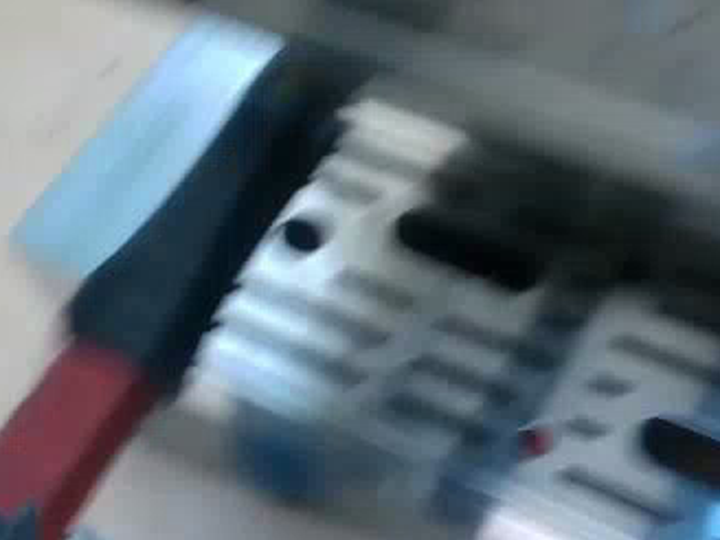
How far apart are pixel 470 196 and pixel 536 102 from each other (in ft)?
0.720

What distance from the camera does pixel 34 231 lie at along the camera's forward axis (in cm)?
50.3

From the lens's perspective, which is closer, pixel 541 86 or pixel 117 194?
pixel 541 86

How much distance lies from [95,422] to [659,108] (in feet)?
0.432

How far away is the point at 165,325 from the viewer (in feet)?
0.950

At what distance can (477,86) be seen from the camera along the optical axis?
10.01 inches

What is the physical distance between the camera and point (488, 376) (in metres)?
0.426

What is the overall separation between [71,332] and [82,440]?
0.089 ft

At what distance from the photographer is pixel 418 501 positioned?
41.0 centimetres

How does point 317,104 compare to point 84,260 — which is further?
point 84,260

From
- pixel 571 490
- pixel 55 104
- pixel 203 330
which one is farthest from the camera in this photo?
pixel 55 104

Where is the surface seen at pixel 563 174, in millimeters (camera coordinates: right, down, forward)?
(70, -33, 463)

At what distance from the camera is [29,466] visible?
0.277 metres

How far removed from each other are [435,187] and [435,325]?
0.188 ft

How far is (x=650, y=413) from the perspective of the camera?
16.05 inches

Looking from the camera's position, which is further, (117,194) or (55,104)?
(55,104)

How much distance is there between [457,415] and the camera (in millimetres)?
421

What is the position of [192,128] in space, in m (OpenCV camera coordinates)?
(-0.065, -0.055, 0.515)

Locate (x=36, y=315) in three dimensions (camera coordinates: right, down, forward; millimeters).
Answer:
(-132, 18, 546)

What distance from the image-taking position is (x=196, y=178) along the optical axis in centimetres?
30.9

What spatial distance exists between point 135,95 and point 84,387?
26.6cm

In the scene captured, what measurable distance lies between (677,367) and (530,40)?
0.668ft

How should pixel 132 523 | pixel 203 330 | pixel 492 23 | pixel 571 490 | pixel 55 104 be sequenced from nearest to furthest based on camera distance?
pixel 492 23
pixel 203 330
pixel 571 490
pixel 132 523
pixel 55 104
